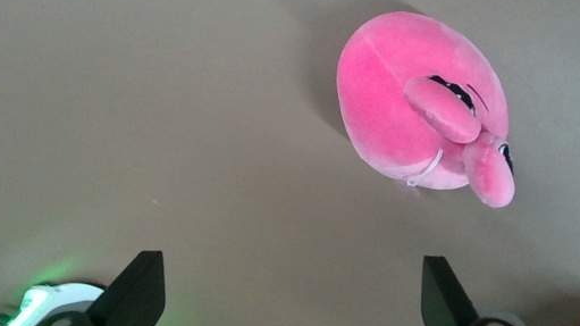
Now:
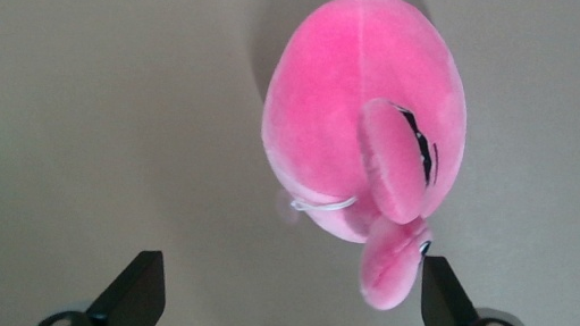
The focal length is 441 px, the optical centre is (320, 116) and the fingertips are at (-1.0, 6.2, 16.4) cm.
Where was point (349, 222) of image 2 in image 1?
[449, 169]
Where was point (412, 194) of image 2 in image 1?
[463, 117]
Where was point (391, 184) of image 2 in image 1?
[446, 120]
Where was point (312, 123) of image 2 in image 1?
[384, 123]
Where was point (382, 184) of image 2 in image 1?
[442, 123]
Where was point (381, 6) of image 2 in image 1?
[377, 26]
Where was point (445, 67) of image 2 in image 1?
[443, 34]
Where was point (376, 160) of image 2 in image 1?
[429, 113]
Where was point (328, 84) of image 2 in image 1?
[377, 93]
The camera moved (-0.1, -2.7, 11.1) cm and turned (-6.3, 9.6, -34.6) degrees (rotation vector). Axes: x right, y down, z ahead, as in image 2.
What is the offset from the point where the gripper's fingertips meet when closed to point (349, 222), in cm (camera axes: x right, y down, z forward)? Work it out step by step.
Match in image 1: (449, 169)
Lens distortion: small
With the camera's turn undone = (449, 169) rotated by (6.3, -9.6, 34.6) degrees = (339, 162)
Shift in y = 162 − 222 = -60 px
Pixels from centre = 162 − 116 = 46 px
Depth = (focal length × move down − pixels from centre × move ahead) / shift = (441 × (-2.7) − 46 × 11.1) / (-60) = (-1190.7 − 510.6) / (-60) = -1701.3 / (-60) = 28.4 cm
Right of the camera = (x − centre x) × depth / focal length = (349 − 320) × 28.4 / 441 = 1.9 cm
Down from the camera = (y − centre y) × depth / focal length = (222 − 116) × 28.4 / 441 = 6.8 cm
Offset = (right, down, depth) − fingertips = (1.9, 6.8, 28.4) − (-1.0, 6.2, 16.4) = (2.9, 0.6, 12.0) cm
Is that point where the fingertips would close? no
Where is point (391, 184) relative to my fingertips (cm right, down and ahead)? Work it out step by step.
Match in image 1: (446, 120)
Lens distortion: small
With the camera's turn undone = (446, 120) rotated by (6.3, -9.6, 34.6) degrees = (363, 122)
Shift in y = 122 − 184 = -62 px
Pixels from centre = 122 − 116 = 6 px
Depth = (focal length × move down − pixels from centre × move ahead) / shift = (441 × (-2.7) − 6 × 11.1) / (-62) = (-1190.7 − 66.6) / (-62) = -1257.3 / (-62) = 20.3 cm
Right of the camera = (x − centre x) × depth / focal length = (391 − 320) × 20.3 / 441 = 3.3 cm
Down from the camera = (y − centre y) × depth / focal length = (184 − 116) × 20.3 / 441 = 3.1 cm
Offset = (right, down, depth) − fingertips = (3.3, 3.1, 20.3) − (-1.0, 6.2, 16.4) = (4.3, -3.1, 3.9) cm
Is that point where the fingertips would close? no
